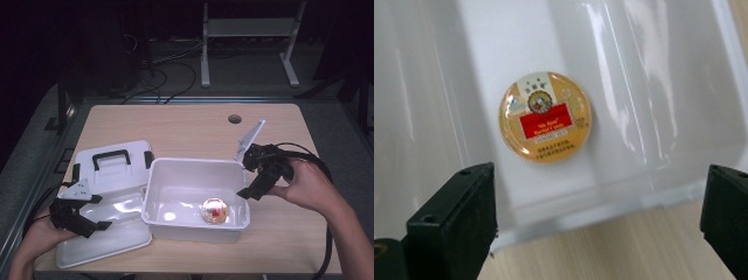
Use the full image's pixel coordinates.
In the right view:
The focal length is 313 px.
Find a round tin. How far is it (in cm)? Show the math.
Position in the image: (545, 121)
Edge pixels: (499, 117), (591, 117)
Span in pixels = 591 − 499 = 92 px
Real span ≈ 6.9 cm
Depth = focal length × real span ÷ span in pixels = 313 × 6.9 ÷ 92 = 23.5 cm
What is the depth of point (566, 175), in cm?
26.1
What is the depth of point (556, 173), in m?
0.261
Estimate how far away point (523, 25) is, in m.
0.272
